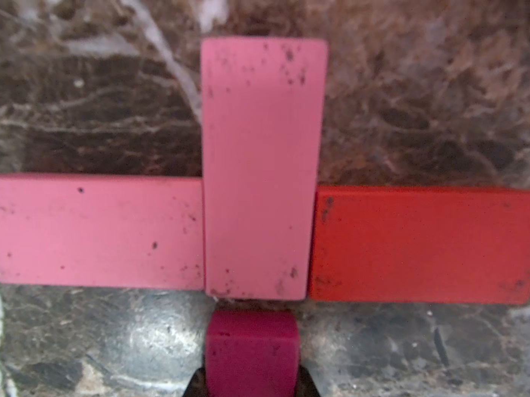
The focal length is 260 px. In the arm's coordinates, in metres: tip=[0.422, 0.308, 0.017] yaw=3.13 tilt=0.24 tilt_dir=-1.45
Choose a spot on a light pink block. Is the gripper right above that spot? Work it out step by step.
Light pink block: pixel (262, 165)
Where the gripper would land: (248, 379)
Offset right in the picture ~ 0.004 m
Offset up in the picture ~ 0.071 m
Picture right, in the arm's axes = (cos(yaw), sin(yaw)) = (cos(3.13), sin(3.13)) = (-1.000, 0.012)
Picture up, in the arm's axes = (-sin(yaw), cos(yaw)) = (-0.012, -1.000)
Move = offset right * picture right + offset up * picture up = 0.004 * (-1.000, 0.012) + 0.071 * (-0.012, -1.000) = (-0.005, -0.071) m
Goal = tip + move = (0.422, 0.308) + (-0.005, -0.071) = (0.417, 0.237) m
Length of the move = sqrt((-0.005)**2 + (-0.071)**2) = 0.071 m
Lined up (within 0.02 m)? 0.071 >= 0.02, so no
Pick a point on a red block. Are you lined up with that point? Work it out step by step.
Red block: pixel (430, 246)
Where the gripper would land: (248, 379)
Offset right in the picture ~ 0.048 m
Offset up in the picture ~ 0.052 m
Picture right, in the arm's axes = (cos(yaw), sin(yaw)) = (cos(3.13), sin(3.13)) = (-1.000, 0.012)
Picture up, in the arm's axes = (-sin(yaw), cos(yaw)) = (-0.012, -1.000)
Move = offset right * picture right + offset up * picture up = 0.048 * (-1.000, 0.012) + 0.052 * (-0.012, -1.000) = (-0.049, -0.051) m
Goal = tip + move = (0.422, 0.308) + (-0.049, -0.051) = (0.373, 0.257) m
Length of the move = sqrt((-0.049)**2 + (-0.051)**2) = 0.071 m
Lined up (within 0.02 m)? 0.071 >= 0.02, so no
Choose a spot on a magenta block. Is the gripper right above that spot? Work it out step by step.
Magenta block: pixel (251, 343)
Where the gripper would land: (248, 379)
Offset right in the picture ~ 0.001 m
Offset up in the picture ~ 0.023 m
Picture right, in the arm's axes = (cos(yaw), sin(yaw)) = (cos(3.13), sin(3.13)) = (-1.000, 0.012)
Picture up, in the arm's axes = (-sin(yaw), cos(yaw)) = (-0.012, -1.000)
Move = offset right * picture right + offset up * picture up = 0.001 * (-1.000, 0.012) + 0.023 * (-0.012, -1.000) = (-0.001, -0.023) m
Goal = tip + move = (0.422, 0.308) + (-0.001, -0.023) = (0.421, 0.285) m
Length of the move = sqrt((-0.001)**2 + (-0.023)**2) = 0.023 m
Lined up (within 0.02 m)? 0.023 >= 0.02, so no
